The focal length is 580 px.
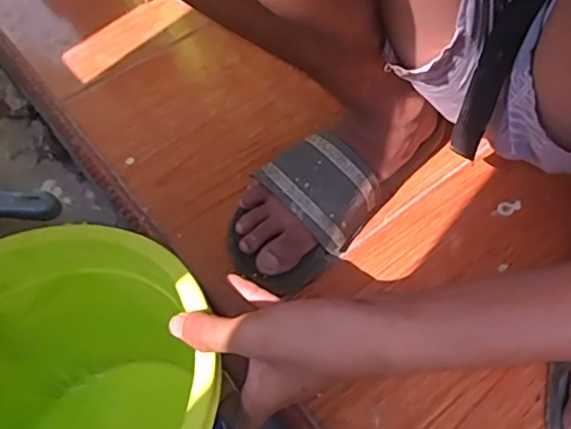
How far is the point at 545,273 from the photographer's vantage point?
0.292 metres

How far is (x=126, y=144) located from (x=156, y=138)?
3.3 cm

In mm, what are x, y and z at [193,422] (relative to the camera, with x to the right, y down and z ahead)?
(-48, 113, 321)

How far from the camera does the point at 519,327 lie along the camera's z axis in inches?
10.88

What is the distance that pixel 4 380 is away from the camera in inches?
18.85

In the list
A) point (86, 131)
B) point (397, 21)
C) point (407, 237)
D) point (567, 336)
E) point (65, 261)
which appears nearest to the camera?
point (567, 336)

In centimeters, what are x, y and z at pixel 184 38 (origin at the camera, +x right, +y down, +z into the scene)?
(-12.7, -23.2, 78.1)

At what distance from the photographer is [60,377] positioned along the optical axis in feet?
1.703

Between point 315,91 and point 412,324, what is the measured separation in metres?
0.436

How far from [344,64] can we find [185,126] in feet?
1.070

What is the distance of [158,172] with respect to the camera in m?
0.649

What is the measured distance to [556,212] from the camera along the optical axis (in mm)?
531

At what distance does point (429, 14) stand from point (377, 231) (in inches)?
9.74

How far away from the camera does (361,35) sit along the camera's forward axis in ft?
1.218

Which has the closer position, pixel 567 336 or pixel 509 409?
pixel 567 336

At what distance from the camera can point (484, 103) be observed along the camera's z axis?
424 millimetres

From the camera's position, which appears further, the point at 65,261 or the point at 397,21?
the point at 65,261

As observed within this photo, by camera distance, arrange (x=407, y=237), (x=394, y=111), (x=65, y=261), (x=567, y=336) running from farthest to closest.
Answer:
(x=407, y=237), (x=394, y=111), (x=65, y=261), (x=567, y=336)

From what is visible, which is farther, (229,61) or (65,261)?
(229,61)

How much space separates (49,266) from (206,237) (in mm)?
176

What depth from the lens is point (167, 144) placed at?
0.672 metres

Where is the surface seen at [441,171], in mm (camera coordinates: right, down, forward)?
(165, -45, 586)

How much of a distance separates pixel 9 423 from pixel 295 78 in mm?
457
